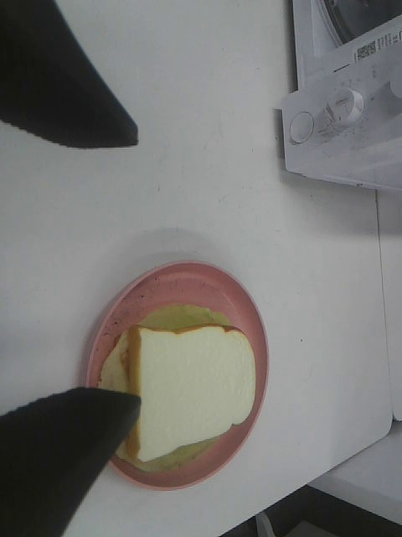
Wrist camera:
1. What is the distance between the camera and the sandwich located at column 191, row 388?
~369 mm.
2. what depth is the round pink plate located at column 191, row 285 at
~431 mm.
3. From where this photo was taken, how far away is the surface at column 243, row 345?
~410 mm.
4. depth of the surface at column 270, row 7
~548 mm.
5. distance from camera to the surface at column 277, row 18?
~556 mm.
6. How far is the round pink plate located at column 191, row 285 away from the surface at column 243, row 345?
~81 mm.
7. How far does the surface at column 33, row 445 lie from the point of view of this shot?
~90 mm.
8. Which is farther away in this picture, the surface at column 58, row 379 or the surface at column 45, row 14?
The surface at column 58, row 379.
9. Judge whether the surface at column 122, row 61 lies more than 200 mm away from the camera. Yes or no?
Yes.
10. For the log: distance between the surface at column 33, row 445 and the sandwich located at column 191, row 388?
~288 mm.
